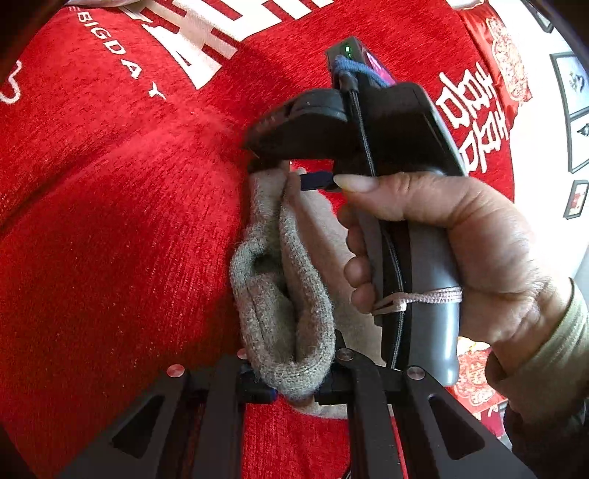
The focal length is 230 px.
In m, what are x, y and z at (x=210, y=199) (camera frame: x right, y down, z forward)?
(-0.056, -0.034, 0.139)

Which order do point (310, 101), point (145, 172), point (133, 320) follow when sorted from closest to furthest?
point (133, 320) < point (310, 101) < point (145, 172)

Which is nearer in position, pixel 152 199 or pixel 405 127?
pixel 405 127

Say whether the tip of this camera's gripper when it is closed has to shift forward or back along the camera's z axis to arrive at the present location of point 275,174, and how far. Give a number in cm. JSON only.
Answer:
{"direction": "forward", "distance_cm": 3.6}

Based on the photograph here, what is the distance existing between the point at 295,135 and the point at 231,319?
10.1 cm

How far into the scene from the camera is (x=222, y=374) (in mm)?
68

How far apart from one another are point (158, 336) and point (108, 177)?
94 mm

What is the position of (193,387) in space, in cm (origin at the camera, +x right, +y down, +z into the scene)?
(-3.6, 4.7, 6.3)

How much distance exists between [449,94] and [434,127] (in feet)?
1.347

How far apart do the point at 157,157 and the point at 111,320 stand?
0.381 ft

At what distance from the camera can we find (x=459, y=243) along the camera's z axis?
79 mm

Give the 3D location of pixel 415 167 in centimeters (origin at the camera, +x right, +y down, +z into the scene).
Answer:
(5.3, -3.7, 8.6)

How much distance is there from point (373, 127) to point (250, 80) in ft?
0.898

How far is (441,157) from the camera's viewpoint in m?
0.076

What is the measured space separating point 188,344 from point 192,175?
11.3 cm

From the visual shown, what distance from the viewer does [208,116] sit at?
0.233 m

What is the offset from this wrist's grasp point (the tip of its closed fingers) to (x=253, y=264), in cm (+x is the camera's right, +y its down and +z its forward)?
(-2.2, -2.8, -1.5)

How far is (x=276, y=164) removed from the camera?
17.2 centimetres

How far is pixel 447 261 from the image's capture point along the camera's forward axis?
0.274 feet

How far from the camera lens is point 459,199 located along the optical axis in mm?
73

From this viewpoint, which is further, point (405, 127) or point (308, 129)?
point (308, 129)

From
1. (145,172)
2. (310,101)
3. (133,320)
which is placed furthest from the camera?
(145,172)

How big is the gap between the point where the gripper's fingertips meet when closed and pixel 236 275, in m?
0.042

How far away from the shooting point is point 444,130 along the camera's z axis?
65mm

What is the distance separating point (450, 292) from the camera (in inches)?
3.18

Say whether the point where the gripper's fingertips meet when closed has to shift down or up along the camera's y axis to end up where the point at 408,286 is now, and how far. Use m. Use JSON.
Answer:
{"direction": "up", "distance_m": 0.020}

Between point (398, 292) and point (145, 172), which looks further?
point (145, 172)
